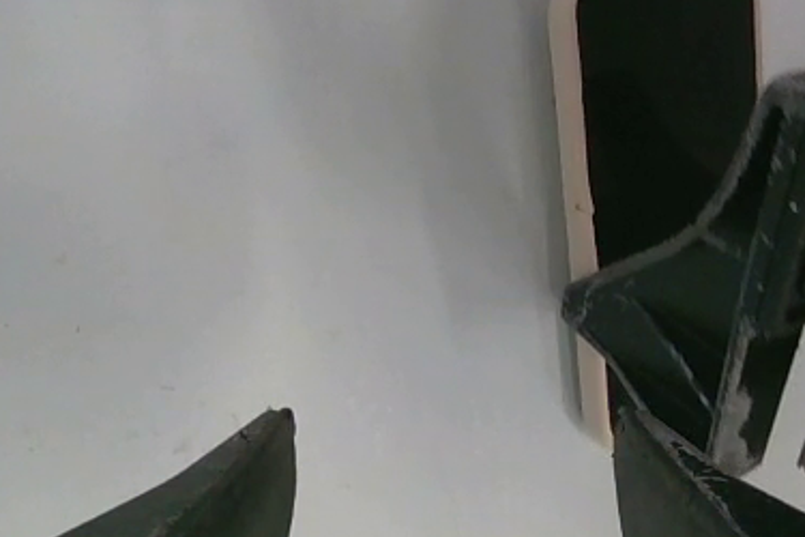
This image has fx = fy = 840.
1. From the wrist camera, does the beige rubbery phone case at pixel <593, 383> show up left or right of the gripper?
right
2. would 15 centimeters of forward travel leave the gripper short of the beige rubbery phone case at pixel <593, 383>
no
